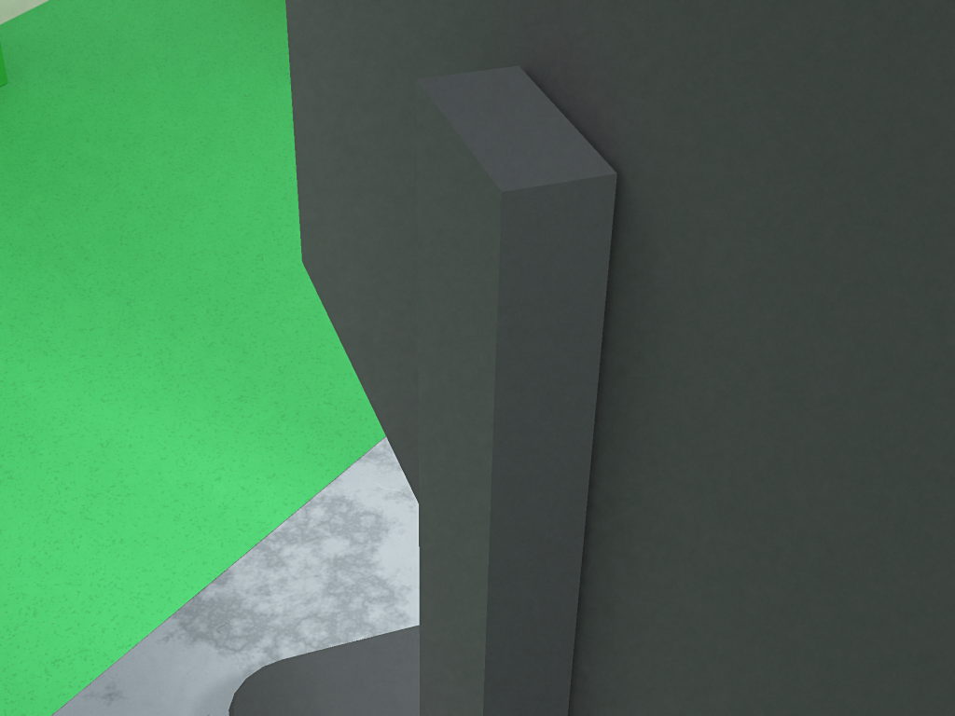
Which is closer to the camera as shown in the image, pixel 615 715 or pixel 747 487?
pixel 747 487

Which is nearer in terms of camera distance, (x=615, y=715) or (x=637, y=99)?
(x=637, y=99)

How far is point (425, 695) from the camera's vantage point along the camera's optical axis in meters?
0.428

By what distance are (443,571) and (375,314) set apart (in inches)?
6.34

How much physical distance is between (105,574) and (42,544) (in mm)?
90

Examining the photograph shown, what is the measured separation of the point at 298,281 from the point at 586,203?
1.673 metres

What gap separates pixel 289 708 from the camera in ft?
1.658

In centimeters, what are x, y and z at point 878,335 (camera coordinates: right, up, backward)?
(5.9, 0.3, -20.4)

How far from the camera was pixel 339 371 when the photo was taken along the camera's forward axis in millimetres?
1759

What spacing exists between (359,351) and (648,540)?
270mm

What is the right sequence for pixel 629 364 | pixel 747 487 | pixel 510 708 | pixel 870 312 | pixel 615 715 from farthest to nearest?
pixel 510 708, pixel 615 715, pixel 629 364, pixel 747 487, pixel 870 312

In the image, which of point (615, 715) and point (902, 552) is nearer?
point (902, 552)

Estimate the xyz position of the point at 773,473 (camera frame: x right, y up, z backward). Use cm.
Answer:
(5.2, -2.0, -24.2)

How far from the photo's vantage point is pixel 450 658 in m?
0.387

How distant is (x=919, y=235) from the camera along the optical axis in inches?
7.47

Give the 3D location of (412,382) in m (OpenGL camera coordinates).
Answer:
(-0.023, -0.009, -0.480)

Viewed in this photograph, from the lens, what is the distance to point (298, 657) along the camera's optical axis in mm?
525

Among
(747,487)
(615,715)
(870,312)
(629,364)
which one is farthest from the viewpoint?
(615,715)

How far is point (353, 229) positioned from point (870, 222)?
13.43 inches

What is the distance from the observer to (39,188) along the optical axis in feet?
6.971

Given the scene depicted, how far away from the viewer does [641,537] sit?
1.005 feet

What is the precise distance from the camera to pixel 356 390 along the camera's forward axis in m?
1.728

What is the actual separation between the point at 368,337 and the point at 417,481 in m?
0.065
